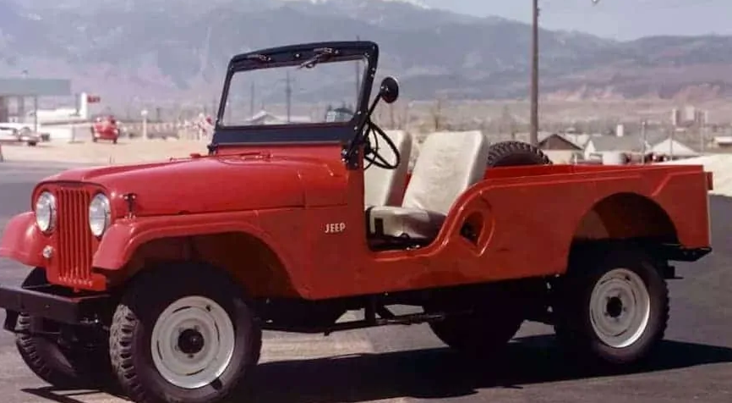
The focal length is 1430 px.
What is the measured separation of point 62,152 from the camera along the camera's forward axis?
242ft

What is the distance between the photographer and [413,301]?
9333 mm

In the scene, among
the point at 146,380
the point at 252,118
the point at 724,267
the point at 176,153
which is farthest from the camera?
the point at 176,153

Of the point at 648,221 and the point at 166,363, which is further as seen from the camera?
the point at 648,221

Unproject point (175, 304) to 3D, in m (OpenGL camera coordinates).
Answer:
(-1.08, -0.58, -8.14)

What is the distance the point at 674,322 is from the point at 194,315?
5.40m

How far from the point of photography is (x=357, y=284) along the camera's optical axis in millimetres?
8696

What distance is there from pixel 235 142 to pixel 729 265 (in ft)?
29.0

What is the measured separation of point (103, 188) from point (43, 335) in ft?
4.40

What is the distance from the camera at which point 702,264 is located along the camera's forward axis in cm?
1706

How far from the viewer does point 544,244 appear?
31.1 ft

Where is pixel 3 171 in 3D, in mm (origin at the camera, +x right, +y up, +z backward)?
(-13015, 1078, -51426)

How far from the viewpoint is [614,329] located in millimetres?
10028

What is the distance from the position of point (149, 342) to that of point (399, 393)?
174 centimetres

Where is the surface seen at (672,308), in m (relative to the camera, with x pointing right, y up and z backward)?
(2.79, -0.97, -13.09)

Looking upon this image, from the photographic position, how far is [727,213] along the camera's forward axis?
2712 centimetres

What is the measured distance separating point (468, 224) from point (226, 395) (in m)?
2.03

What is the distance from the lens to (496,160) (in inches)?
432

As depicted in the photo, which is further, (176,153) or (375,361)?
(176,153)

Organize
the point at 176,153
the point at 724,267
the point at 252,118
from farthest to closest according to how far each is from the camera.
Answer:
the point at 176,153 → the point at 724,267 → the point at 252,118

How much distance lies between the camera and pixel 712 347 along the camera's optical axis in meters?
10.8

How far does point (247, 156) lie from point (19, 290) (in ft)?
5.96

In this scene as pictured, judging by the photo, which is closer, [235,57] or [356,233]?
[356,233]
